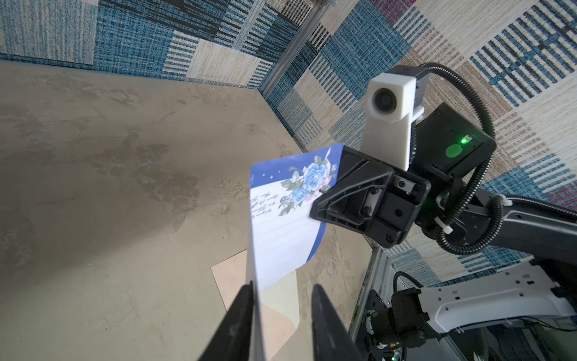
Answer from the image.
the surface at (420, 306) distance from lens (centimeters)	44
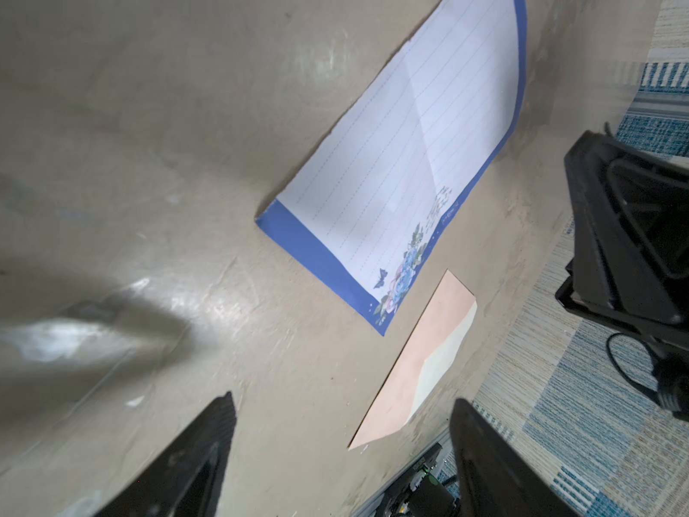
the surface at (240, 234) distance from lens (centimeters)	10
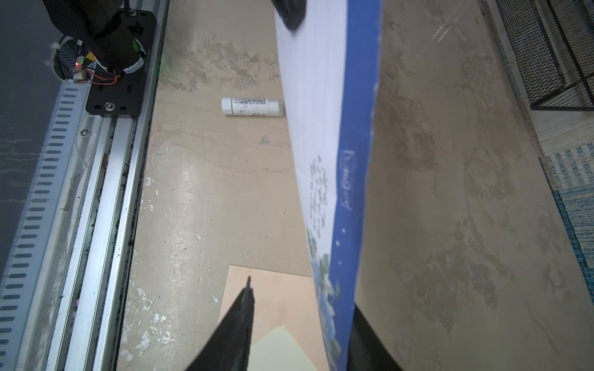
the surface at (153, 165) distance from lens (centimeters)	31
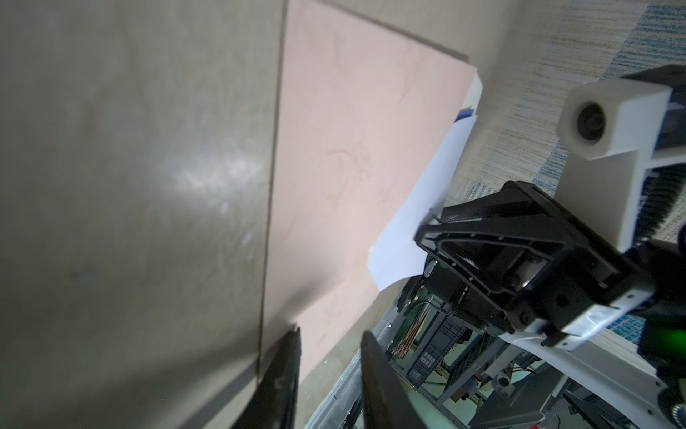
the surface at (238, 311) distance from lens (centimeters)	6
